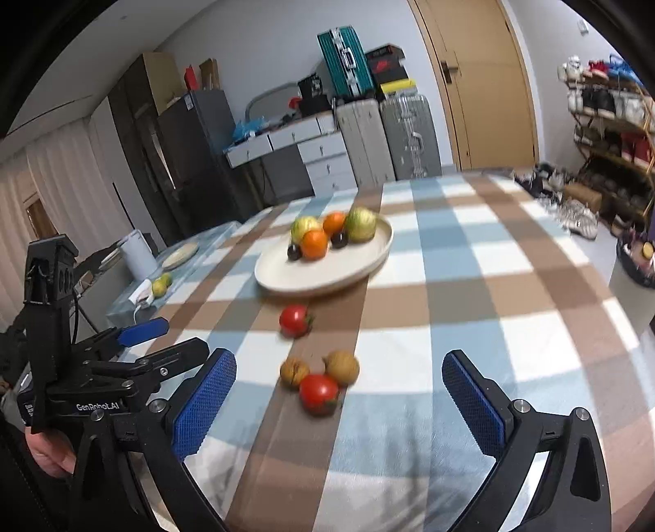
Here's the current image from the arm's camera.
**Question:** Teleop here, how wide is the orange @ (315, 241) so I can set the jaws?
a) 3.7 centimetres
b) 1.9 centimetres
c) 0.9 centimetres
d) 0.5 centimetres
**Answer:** a) 3.7 centimetres

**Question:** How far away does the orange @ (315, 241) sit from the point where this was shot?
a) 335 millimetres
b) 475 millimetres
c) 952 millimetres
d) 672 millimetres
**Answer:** a) 335 millimetres

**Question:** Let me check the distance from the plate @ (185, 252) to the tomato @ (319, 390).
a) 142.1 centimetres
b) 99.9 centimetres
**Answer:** b) 99.9 centimetres

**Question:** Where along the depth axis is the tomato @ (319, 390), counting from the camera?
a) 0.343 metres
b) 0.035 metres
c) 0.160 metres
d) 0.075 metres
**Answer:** c) 0.160 metres

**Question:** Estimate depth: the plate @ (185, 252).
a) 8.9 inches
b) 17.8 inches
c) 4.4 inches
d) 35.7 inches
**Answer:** d) 35.7 inches

